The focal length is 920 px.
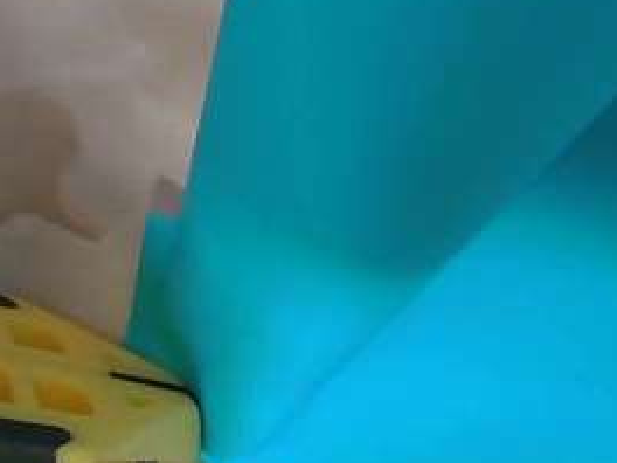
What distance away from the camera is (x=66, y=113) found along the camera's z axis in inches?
6.28

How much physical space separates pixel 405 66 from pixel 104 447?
67 mm

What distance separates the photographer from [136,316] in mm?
163

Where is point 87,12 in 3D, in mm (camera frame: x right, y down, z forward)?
(-38, -38, 153)

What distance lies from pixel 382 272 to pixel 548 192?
0.080ft

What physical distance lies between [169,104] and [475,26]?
0.173 ft

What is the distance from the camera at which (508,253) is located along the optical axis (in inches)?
5.24

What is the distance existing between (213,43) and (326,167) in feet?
0.10

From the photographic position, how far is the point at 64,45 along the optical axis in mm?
156

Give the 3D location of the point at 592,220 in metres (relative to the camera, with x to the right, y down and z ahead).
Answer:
(0.036, -0.002, 0.128)

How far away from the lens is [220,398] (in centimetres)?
15.4

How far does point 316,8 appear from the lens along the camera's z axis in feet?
0.42

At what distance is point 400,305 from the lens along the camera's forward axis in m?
0.14

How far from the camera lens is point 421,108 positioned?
126 millimetres

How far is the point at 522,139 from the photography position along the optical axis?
125 millimetres

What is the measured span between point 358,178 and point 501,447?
0.04 m

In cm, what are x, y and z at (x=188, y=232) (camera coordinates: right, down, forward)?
(-2.0, 0.0, 15.1)
